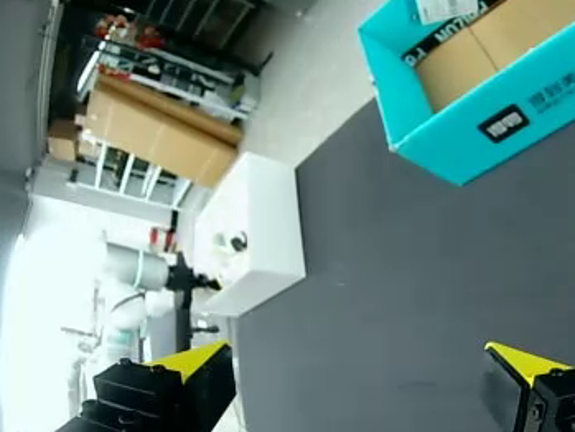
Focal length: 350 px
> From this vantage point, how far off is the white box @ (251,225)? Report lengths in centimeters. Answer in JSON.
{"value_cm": 75.2}
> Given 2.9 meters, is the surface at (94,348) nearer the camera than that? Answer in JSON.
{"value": true}
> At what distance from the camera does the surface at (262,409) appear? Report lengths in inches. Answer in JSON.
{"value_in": 32.5}
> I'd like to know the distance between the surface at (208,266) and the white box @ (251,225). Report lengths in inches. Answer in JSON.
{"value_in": 13.4}
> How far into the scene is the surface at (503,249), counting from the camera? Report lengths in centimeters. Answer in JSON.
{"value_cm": 39.3}
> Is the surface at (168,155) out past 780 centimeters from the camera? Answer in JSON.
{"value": false}
